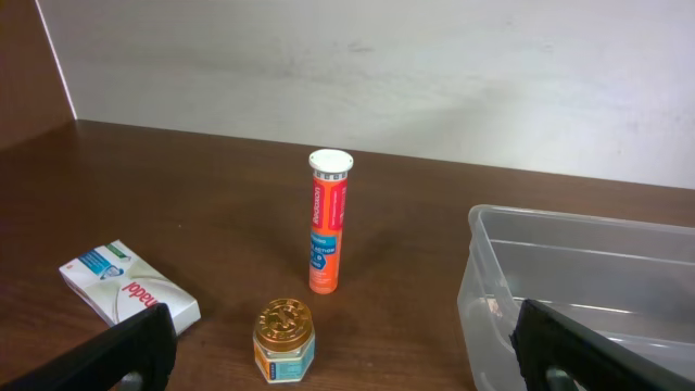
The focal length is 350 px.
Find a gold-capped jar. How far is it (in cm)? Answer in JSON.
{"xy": [283, 327], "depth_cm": 23.8}
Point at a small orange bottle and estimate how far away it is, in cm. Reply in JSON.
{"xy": [329, 161], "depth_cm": 27.7}
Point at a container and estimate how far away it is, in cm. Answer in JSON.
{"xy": [606, 267], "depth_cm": 31.8}
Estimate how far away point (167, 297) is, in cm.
28.1
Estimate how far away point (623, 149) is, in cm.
58.8
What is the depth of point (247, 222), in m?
0.424
